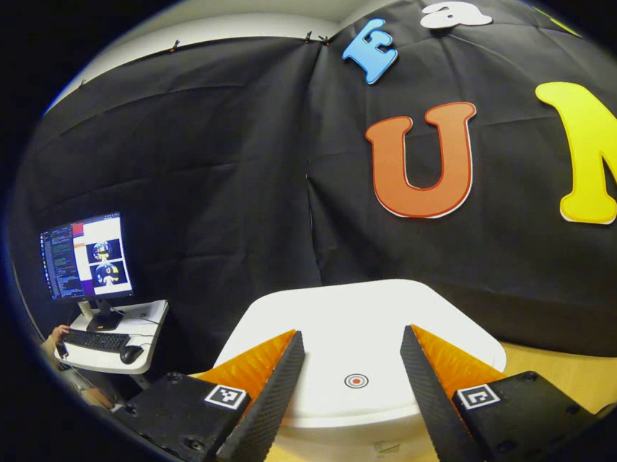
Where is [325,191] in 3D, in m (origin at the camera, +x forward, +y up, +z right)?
(0.766, 0.151, 0.052)

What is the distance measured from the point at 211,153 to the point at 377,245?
0.68 meters

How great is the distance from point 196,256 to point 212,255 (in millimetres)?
72

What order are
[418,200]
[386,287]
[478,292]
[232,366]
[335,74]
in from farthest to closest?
[335,74] > [418,200] > [478,292] > [386,287] > [232,366]

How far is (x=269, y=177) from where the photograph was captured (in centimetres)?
78.9

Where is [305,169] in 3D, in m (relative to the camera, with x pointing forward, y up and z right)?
(0.800, 0.250, -0.018)

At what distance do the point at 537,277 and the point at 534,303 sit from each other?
6.0cm

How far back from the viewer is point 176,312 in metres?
0.85

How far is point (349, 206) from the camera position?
682 mm

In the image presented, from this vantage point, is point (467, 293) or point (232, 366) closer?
point (232, 366)

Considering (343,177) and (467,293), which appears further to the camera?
(343,177)

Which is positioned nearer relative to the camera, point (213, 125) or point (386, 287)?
point (386, 287)

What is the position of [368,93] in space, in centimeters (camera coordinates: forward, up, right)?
(56.8, 47.8, 14.8)

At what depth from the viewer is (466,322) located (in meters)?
0.15

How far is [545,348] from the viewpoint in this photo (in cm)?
22.1

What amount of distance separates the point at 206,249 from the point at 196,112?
0.60 meters

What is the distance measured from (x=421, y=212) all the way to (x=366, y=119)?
363 millimetres

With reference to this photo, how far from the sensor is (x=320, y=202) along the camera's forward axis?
2.601 ft

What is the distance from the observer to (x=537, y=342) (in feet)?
0.78

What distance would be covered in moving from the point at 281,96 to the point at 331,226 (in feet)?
1.97

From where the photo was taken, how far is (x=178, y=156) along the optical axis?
72.2cm

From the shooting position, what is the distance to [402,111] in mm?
476

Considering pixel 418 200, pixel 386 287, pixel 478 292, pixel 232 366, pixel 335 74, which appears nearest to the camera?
pixel 232 366
